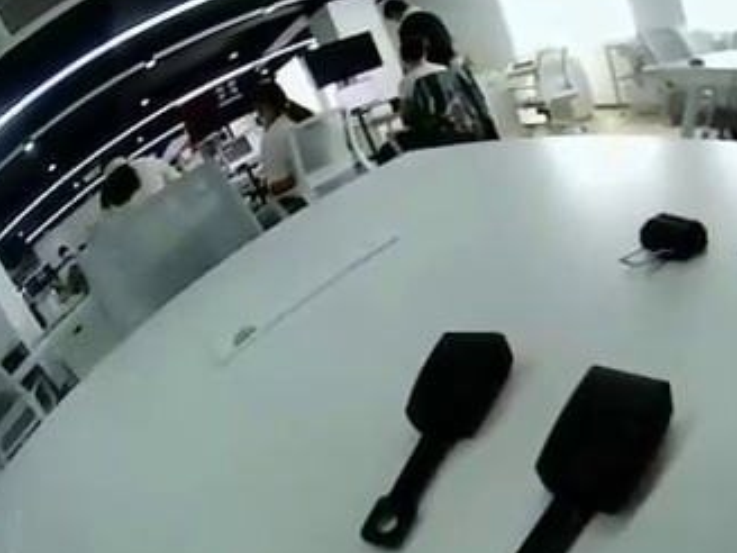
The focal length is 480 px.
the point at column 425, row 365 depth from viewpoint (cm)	30.4
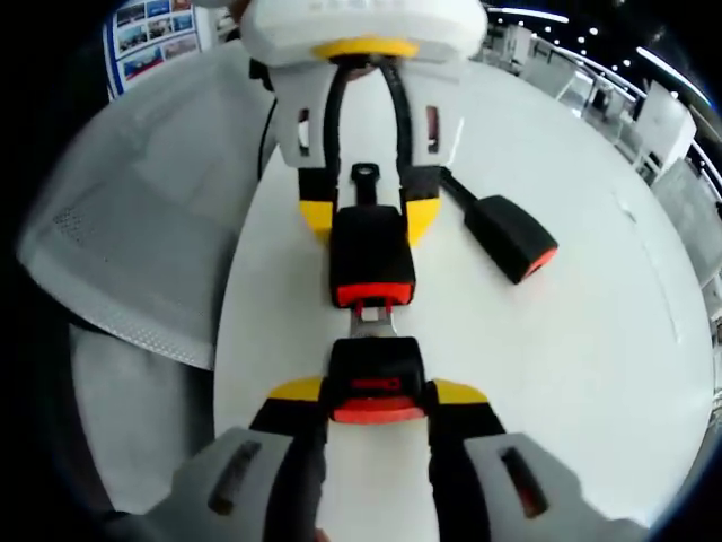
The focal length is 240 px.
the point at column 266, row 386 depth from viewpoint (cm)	13.0
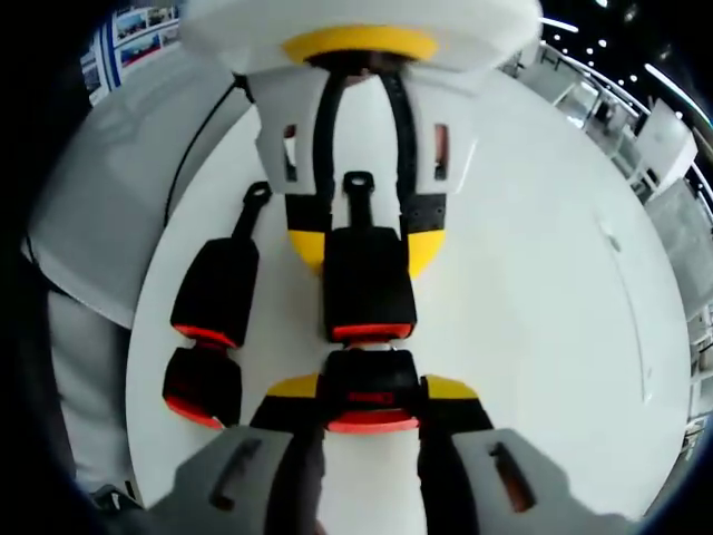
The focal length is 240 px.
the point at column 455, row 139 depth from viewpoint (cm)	8.9
